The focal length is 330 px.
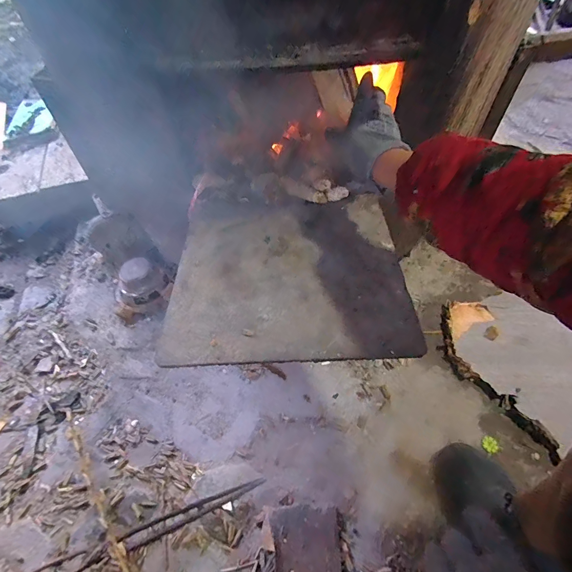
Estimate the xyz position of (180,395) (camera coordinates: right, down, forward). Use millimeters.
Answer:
(-242, 252, 757)

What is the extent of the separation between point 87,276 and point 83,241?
141 mm

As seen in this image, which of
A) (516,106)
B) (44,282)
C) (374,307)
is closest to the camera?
(374,307)

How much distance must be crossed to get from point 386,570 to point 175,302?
1.910 ft

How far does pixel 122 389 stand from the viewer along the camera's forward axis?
2.524ft

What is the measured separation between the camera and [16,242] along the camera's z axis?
103.3 cm

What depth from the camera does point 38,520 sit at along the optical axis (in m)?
0.626

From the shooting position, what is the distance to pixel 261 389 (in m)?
0.747

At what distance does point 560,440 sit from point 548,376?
0.402ft

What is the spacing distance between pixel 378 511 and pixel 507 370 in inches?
15.84

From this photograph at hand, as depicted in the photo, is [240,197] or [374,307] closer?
[374,307]

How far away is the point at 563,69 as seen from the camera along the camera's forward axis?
1836 millimetres

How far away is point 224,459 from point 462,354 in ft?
1.860

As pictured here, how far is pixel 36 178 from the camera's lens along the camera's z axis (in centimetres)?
102.1

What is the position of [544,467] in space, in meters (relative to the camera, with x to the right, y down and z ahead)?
(0.499, 0.349, 0.637)

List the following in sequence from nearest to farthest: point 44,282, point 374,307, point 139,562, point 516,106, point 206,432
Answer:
point 374,307
point 139,562
point 206,432
point 44,282
point 516,106

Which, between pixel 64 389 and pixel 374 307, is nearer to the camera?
pixel 374 307

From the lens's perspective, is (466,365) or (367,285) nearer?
(367,285)

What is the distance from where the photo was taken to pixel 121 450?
694 millimetres

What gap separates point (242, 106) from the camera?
586 millimetres

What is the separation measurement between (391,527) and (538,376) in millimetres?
433

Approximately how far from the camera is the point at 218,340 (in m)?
0.430

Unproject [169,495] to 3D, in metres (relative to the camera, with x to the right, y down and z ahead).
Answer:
(-0.225, 0.407, 0.641)
